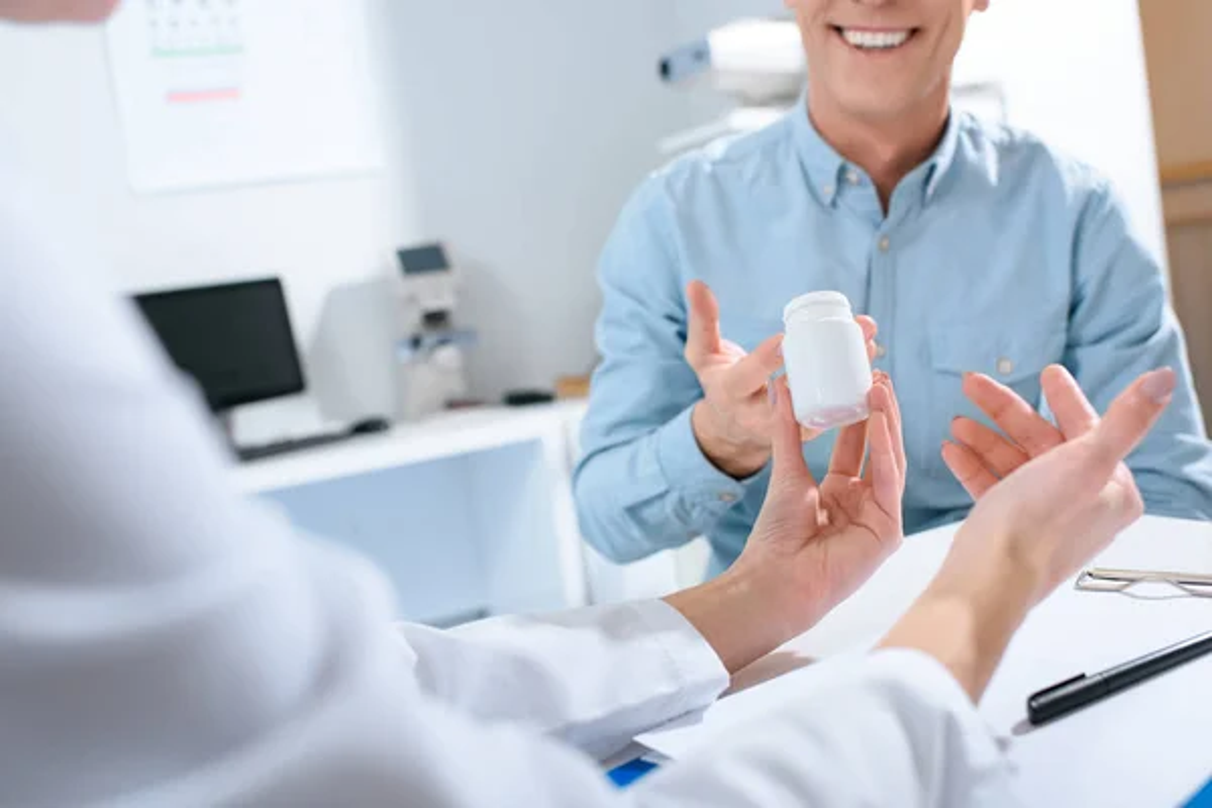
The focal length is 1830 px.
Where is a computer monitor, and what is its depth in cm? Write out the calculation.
Location: (229, 340)
Opposite edges: (136, 295), (304, 380)
Span in the image = √((304 − 136)² + (380 − 295)²) = 188 px
Real span ≈ 45.3 cm
Distance from the camera = focal length × real span ÷ span in the image = 1830 × 45.3 ÷ 188 = 441.0 cm
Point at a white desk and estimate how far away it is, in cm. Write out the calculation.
Location: (447, 508)
Opposite edges: (233, 471), (576, 528)
Span in the image = √((576 − 233)² + (528 − 471)²) = 348 px
Real span ≈ 88.9 cm
Distance from the camera = focal length × real span ÷ span in the image = 1830 × 88.9 ÷ 348 = 467.5 cm
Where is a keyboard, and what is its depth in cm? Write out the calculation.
Location: (289, 445)
Opposite edges: (237, 455), (352, 435)
Span in the image = √((352 − 237)² + (455 − 435)²) = 117 px
Real span ≈ 26.7 cm
Distance from the camera = focal length × real span ÷ span in the image = 1830 × 26.7 ÷ 117 = 417.6 cm
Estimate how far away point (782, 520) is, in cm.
239.9
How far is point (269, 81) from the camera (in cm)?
465.6
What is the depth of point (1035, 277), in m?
3.057
